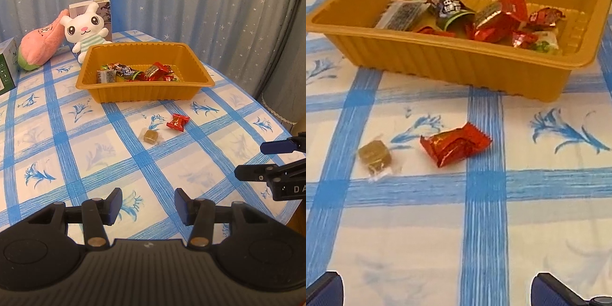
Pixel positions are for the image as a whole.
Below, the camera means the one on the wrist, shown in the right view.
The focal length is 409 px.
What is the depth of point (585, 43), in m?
0.267
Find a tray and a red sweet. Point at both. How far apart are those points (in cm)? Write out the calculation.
Tray: at (580, 62), depth ≈ 25.4 cm
Red sweet: at (456, 145), depth ≈ 29.0 cm
Offset across the image ≈ 9.9 cm
Depth offset = 29.0 − 25.4 = 3.6 cm
Distance = √(offset across the image² + depth offset²) = √(9.9² + 3.6²) = 10.5 cm
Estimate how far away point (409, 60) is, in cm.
35.2
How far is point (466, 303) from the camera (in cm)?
22.9
